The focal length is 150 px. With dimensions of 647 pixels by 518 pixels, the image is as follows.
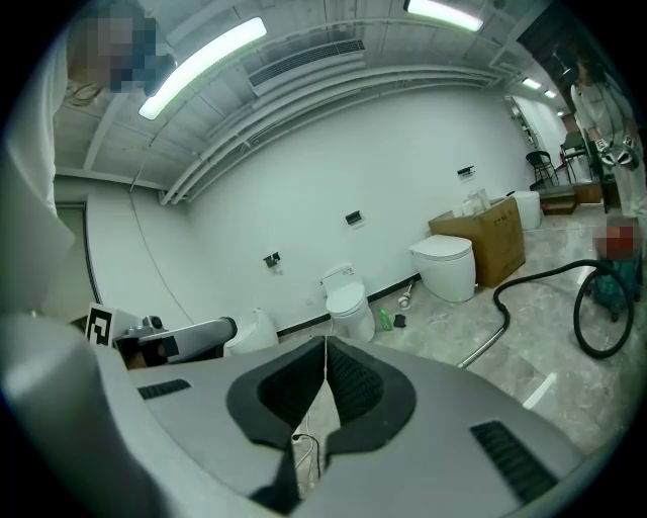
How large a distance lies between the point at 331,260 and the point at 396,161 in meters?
1.50

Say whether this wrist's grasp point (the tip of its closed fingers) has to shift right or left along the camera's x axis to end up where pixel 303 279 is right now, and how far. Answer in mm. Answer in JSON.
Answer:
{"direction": "left", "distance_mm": 260}

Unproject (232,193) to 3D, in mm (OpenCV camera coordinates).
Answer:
(-1285, -894, 1842)

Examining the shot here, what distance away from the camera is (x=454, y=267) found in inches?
38.05

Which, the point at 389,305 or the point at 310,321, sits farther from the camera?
the point at 310,321

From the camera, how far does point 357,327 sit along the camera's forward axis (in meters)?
1.20

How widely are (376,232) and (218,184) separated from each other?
229.4 cm

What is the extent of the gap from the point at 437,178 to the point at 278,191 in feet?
6.75

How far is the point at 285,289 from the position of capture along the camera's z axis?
6.483 ft

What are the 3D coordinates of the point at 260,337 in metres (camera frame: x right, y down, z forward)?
(-0.728, 0.898, 1.544)

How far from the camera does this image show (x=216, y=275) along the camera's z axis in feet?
6.67

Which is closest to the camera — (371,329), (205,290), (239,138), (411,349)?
(411,349)

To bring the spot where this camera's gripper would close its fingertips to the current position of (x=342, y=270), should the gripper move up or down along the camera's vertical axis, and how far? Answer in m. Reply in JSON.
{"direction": "down", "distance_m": 0.077}

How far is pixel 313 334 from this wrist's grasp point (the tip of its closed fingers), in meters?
1.88

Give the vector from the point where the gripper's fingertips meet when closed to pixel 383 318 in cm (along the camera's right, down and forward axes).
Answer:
(51.4, 46.4, 111.1)

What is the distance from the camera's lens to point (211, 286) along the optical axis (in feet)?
6.40

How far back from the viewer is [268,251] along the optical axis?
1915 mm

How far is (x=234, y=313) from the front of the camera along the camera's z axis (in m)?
2.11

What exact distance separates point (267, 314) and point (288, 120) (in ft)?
8.81

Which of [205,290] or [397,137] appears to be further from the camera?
[205,290]

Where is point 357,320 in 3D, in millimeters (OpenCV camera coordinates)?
(252, 478, 1114)

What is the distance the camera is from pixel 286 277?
6.390ft

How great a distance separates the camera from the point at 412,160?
5.195 feet

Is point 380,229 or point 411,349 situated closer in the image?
point 411,349

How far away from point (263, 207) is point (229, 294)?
4.526ft

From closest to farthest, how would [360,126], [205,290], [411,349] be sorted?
1. [411,349]
2. [360,126]
3. [205,290]

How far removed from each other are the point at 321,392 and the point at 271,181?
2234 mm
